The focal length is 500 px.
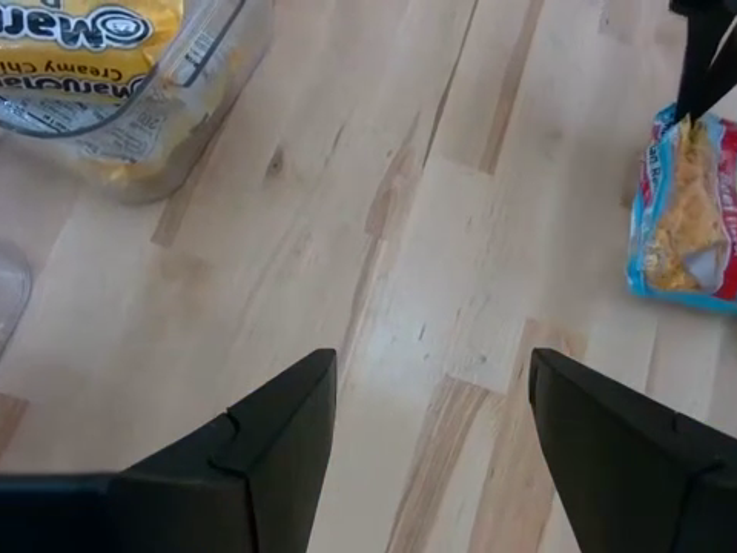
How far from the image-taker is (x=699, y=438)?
6.4 cm

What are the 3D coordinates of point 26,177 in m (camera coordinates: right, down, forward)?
(-0.184, -0.053, 0.275)

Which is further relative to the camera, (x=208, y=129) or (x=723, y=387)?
(x=723, y=387)

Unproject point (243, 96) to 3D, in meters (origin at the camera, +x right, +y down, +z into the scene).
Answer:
(-0.074, -0.107, 0.300)

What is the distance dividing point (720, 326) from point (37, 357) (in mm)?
404

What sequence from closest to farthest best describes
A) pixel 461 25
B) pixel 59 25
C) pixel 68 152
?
pixel 59 25
pixel 68 152
pixel 461 25

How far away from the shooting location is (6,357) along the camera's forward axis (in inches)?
10.13

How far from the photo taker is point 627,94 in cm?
33.8

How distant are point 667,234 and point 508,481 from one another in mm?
168

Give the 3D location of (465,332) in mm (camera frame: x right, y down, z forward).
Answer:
(58, 33, 290)

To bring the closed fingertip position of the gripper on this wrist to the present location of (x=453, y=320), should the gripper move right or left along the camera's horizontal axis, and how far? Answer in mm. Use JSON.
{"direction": "right", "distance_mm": 35}

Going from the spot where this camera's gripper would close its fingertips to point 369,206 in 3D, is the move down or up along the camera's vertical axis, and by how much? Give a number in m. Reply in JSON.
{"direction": "up", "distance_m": 0.062}

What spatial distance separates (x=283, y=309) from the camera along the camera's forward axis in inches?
11.00

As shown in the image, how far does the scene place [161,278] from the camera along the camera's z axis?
0.274 m

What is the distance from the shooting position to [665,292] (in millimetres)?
286

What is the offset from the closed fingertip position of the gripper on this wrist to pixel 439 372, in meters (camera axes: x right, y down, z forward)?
(0.026, 0.035, 0.175)

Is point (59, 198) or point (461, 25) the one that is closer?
point (59, 198)

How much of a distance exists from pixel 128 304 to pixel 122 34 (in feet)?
0.438

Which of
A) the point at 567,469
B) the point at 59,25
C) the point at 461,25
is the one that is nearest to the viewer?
the point at 567,469

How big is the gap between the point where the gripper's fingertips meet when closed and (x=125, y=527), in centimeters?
7.9

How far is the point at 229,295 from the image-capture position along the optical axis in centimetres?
27.7

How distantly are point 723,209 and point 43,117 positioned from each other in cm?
35.8

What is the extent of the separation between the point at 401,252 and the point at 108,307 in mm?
162

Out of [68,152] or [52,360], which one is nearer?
[68,152]

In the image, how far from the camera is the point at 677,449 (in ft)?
0.201

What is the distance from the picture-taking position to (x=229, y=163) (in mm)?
291

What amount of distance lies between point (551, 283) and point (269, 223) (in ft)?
0.572
